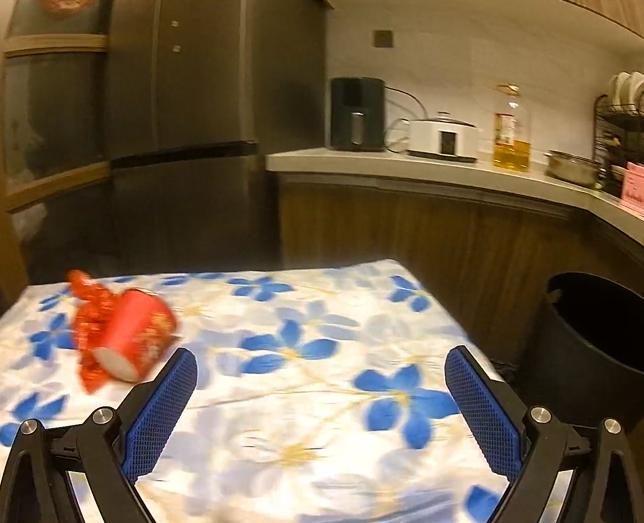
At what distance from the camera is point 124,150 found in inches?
36.29

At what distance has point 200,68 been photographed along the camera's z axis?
70.5 cm

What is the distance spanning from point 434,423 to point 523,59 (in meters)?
1.482

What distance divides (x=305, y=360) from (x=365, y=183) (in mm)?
650

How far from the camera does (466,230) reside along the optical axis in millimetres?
787

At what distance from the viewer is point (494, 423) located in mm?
67

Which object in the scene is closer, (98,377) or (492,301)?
(98,377)

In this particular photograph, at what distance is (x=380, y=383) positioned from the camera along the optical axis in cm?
26.4

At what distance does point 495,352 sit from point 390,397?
869mm

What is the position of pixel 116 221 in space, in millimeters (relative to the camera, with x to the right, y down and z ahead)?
(-889, -181, 1084)

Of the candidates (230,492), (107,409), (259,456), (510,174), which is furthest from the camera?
(510,174)

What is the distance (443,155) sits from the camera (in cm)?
92.5

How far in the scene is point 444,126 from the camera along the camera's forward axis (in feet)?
2.923

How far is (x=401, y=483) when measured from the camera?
16.6 cm

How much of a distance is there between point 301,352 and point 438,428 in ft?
0.509

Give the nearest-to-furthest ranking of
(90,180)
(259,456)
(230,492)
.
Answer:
(230,492), (259,456), (90,180)

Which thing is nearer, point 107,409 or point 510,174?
point 107,409

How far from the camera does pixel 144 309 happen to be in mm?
263

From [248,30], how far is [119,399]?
885 millimetres

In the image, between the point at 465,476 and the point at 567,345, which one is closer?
the point at 465,476

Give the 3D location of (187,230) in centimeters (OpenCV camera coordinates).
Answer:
(-45.3, -10.7, 94.6)

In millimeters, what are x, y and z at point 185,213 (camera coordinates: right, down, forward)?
(-448, -161, 919)

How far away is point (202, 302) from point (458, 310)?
0.783m
